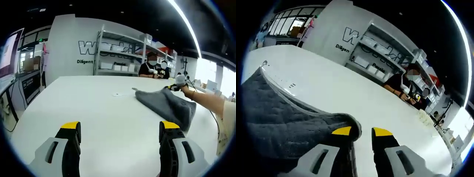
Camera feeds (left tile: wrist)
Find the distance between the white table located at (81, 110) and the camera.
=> 24.9 cm
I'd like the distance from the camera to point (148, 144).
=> 14.7 cm
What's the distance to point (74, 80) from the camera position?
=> 62.1 cm
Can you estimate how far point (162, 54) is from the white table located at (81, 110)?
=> 413.2 cm
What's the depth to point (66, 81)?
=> 56.5 cm
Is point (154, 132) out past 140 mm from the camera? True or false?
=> true
